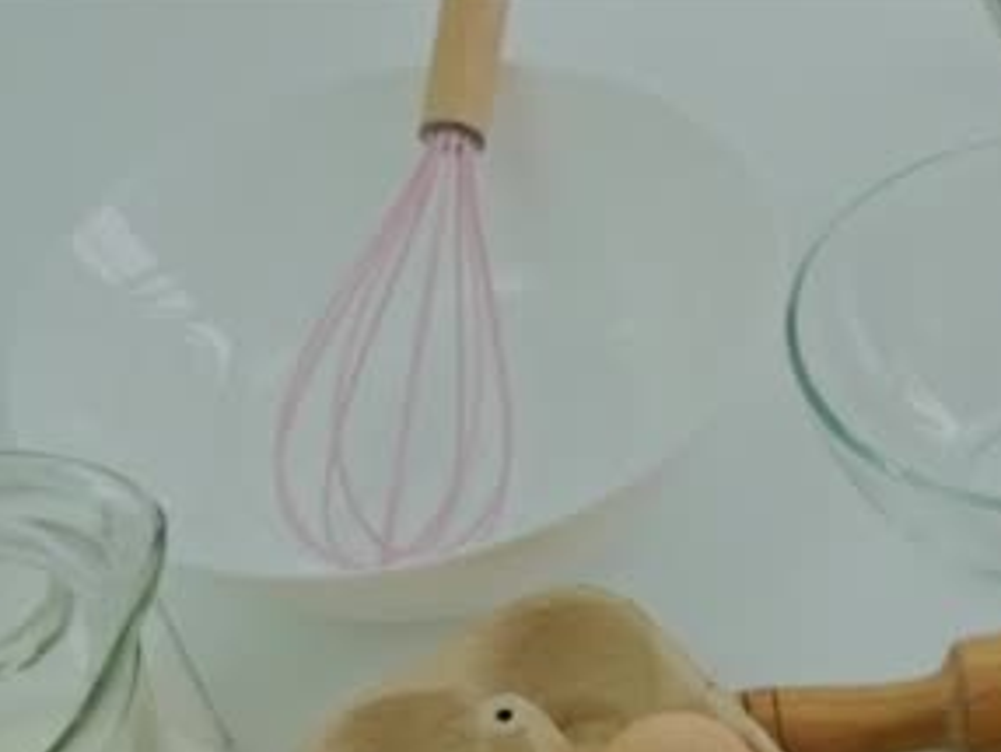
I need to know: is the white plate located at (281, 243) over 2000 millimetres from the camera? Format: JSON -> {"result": false}
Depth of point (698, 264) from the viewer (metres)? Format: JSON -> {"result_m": 1.081}
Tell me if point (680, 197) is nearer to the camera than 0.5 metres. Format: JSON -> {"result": false}
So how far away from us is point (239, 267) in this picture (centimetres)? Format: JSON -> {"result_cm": 108.7}
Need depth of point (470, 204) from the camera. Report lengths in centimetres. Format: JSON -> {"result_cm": 108.9}
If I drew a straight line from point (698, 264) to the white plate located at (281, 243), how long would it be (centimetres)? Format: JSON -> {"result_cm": 12.9}
